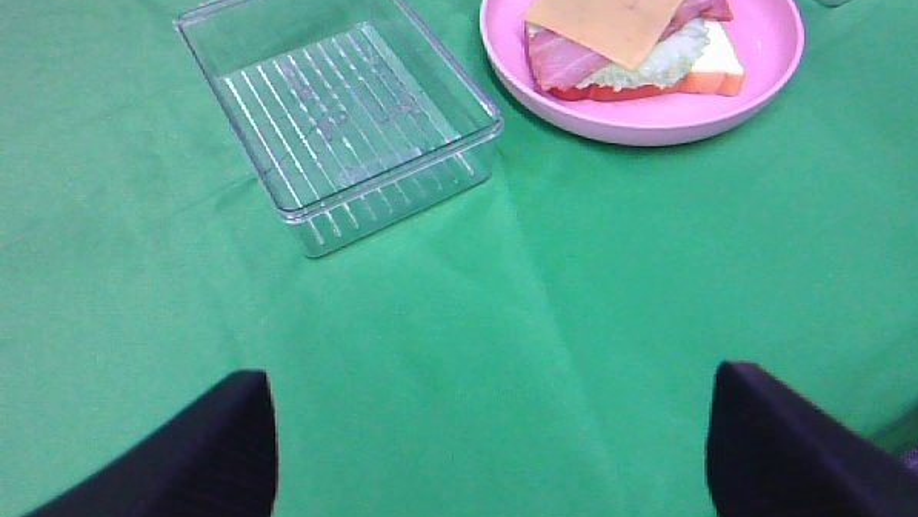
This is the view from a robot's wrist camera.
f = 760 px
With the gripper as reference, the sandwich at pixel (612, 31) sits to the right.
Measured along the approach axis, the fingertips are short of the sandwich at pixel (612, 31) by 0.400 m.
